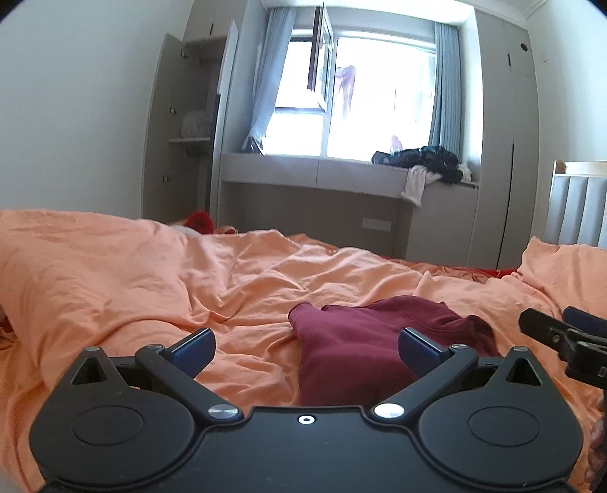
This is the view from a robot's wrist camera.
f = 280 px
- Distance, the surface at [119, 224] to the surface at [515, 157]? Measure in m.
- 2.37 m
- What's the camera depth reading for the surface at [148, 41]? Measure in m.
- 1.31 m
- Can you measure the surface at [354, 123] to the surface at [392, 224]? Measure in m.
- 1.07 m
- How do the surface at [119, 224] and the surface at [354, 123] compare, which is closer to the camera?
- the surface at [119, 224]
